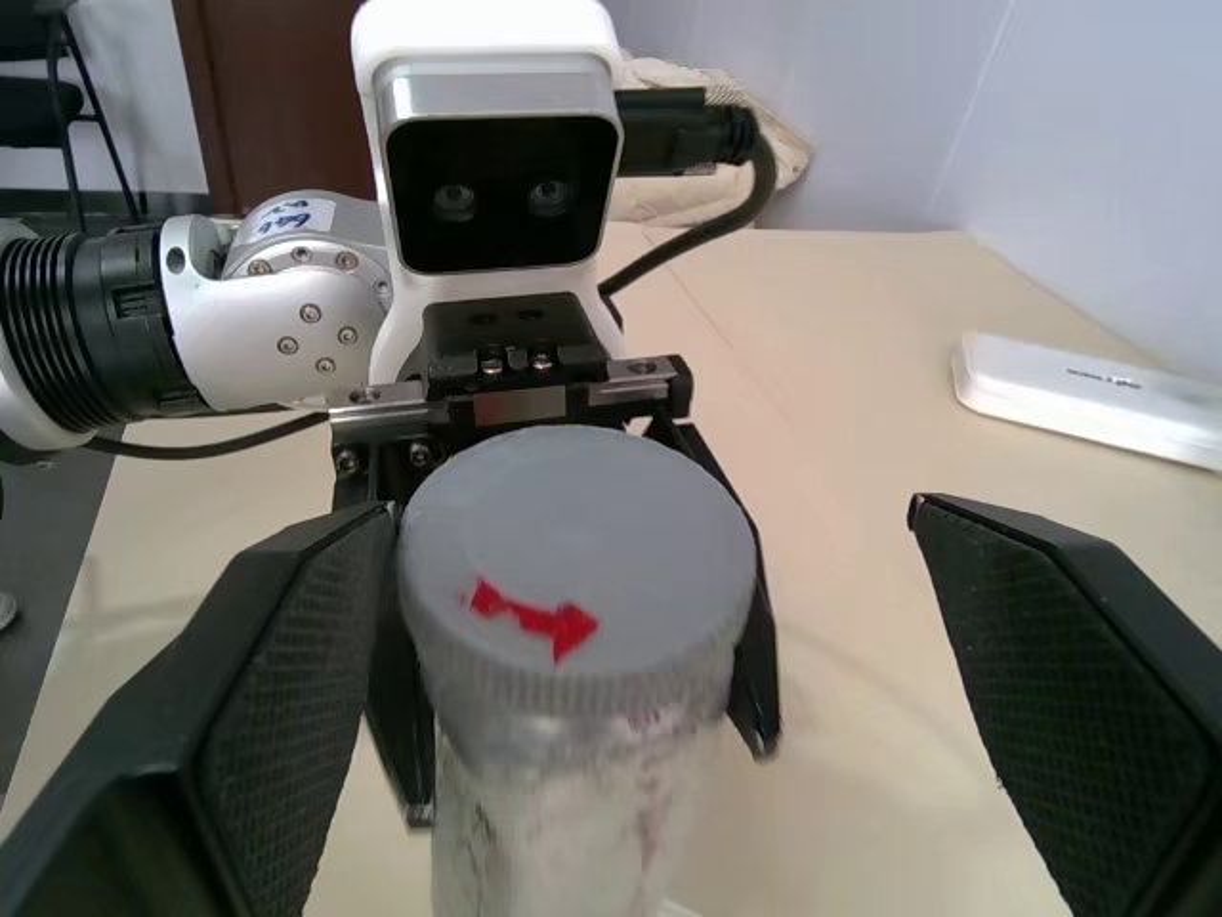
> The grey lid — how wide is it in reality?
0.047 m
